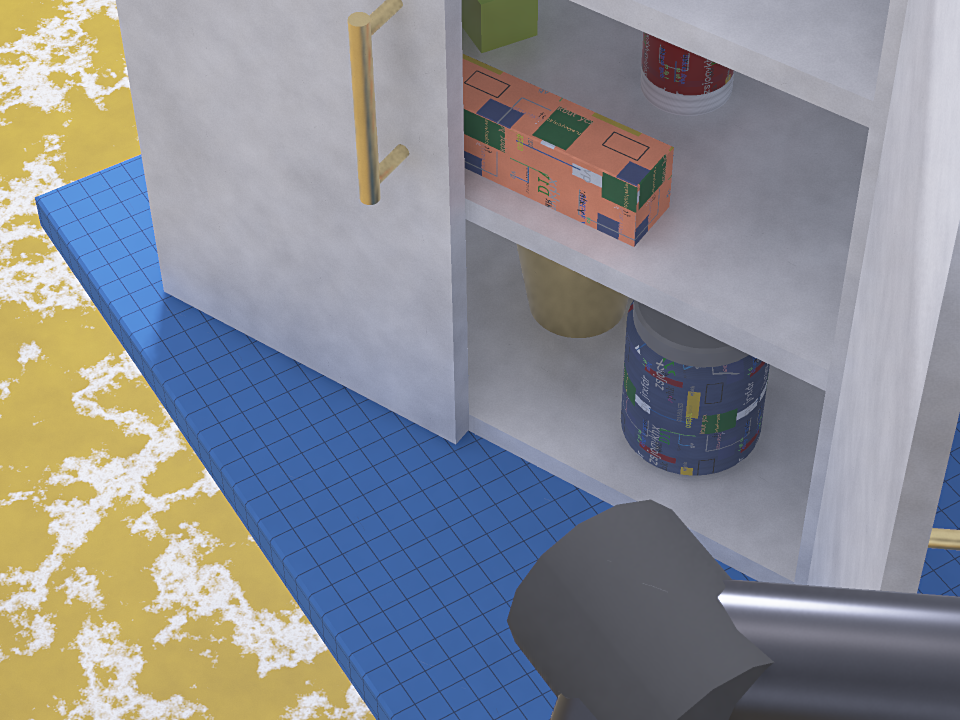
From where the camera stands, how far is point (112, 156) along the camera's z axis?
250.7cm

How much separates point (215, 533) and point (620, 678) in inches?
59.49

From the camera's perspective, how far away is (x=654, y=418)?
126.8 centimetres

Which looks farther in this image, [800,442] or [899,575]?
[800,442]

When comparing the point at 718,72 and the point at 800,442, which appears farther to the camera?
the point at 800,442

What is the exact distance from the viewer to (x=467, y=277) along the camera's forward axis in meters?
1.406

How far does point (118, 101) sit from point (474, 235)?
1227 mm

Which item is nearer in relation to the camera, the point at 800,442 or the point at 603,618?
the point at 603,618

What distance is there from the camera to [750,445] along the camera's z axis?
1.298 m

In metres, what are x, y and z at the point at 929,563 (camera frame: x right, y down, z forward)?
(0.254, 0.115, 1.278)

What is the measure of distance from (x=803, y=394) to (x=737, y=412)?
0.095 meters

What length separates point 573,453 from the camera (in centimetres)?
131.2

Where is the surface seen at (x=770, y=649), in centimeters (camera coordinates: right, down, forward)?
(8.7, 8.7, 67.9)

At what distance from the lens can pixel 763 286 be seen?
3.787 feet

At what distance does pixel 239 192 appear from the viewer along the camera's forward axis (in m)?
1.293

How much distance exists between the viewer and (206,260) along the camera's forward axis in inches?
53.67

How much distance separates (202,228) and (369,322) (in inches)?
4.83
